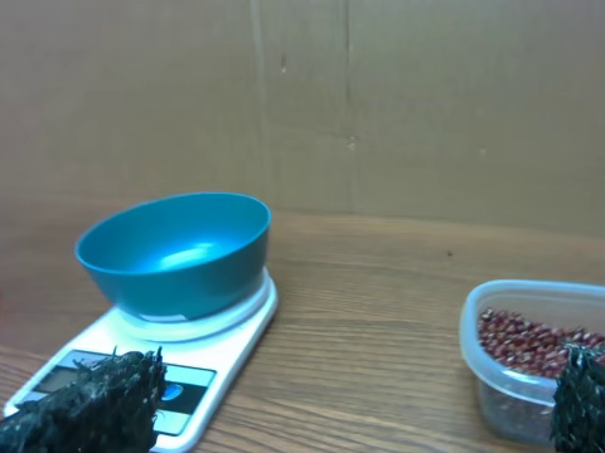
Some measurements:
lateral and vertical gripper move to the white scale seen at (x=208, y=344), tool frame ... left 0.13m; down 0.16m
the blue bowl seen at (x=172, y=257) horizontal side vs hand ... left
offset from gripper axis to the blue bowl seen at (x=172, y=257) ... left 0.21m; down 0.14m
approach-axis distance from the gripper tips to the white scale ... 0.20m
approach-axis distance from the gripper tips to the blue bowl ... 0.31m
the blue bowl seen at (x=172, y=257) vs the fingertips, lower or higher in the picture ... higher
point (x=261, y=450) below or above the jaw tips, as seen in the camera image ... below
